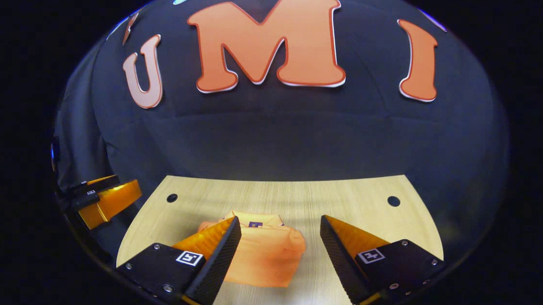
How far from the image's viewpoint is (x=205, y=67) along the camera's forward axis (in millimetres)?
296

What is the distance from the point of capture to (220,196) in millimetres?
538

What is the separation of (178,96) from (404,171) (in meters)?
0.919

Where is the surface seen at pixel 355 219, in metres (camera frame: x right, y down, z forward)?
(0.256, 0.232, 0.381)

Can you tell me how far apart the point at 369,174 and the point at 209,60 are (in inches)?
26.95

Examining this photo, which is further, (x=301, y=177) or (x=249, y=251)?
(x=301, y=177)

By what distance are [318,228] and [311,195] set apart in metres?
0.148

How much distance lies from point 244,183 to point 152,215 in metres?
0.446

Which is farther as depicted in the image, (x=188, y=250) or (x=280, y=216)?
(x=280, y=216)

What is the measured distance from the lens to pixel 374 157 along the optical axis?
0.461 metres

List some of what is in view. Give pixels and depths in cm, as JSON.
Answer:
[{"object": "table", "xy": [353, 205], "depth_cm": 43.5}]

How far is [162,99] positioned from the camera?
349mm

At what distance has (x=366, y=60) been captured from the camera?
251 millimetres

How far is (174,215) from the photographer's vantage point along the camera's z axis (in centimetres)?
45.8

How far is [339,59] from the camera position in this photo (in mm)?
264

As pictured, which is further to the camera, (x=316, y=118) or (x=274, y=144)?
(x=274, y=144)

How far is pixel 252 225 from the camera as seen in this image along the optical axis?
417 millimetres

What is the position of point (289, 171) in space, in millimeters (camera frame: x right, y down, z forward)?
(63, 74, 538)
